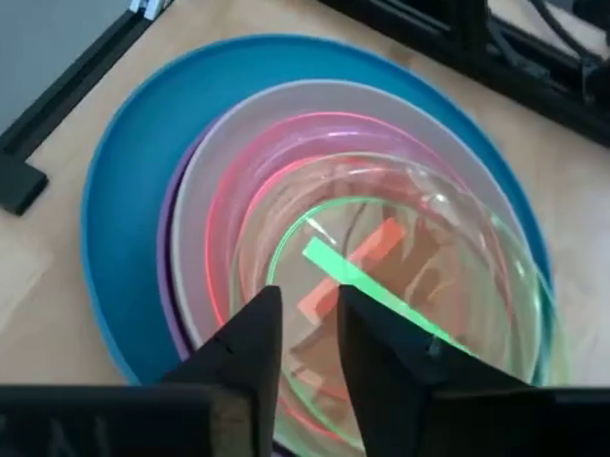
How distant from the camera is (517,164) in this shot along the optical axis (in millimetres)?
330

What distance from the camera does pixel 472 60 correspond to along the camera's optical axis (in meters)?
0.347

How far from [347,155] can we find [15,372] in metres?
0.179

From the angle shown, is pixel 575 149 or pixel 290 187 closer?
pixel 290 187

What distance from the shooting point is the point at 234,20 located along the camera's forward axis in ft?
0.995

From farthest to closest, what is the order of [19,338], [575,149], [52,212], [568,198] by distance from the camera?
[575,149]
[568,198]
[52,212]
[19,338]

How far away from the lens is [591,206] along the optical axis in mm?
335

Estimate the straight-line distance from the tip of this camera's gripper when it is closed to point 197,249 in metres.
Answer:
0.073

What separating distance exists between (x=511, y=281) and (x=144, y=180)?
19.1 cm

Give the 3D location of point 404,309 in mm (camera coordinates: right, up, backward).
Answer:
(44, -36, -190)

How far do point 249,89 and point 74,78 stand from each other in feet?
0.353

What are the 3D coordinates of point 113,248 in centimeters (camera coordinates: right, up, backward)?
(-9.0, -0.9, -18.4)

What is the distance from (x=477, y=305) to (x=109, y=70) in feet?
0.822

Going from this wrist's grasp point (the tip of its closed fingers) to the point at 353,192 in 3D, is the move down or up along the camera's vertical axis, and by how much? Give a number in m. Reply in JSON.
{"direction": "up", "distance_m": 0.036}

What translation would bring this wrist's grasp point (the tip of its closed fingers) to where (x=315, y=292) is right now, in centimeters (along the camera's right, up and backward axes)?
(0.4, -0.9, -7.0)

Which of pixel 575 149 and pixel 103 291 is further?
pixel 575 149

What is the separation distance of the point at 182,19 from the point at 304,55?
94 millimetres

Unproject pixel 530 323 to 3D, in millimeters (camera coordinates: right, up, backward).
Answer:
(108, -46, -207)

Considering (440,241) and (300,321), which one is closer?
(300,321)

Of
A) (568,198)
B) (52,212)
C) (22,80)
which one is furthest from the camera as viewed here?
(568,198)

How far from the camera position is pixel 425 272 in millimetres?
201

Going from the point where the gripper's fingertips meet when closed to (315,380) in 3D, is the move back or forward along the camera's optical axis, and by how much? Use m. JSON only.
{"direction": "forward", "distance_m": 0.056}

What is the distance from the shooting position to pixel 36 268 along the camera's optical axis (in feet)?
0.606

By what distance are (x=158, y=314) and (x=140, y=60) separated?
17.4 cm

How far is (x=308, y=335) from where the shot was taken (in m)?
0.172

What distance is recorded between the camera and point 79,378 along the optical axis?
171mm

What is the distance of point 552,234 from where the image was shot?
0.308 meters
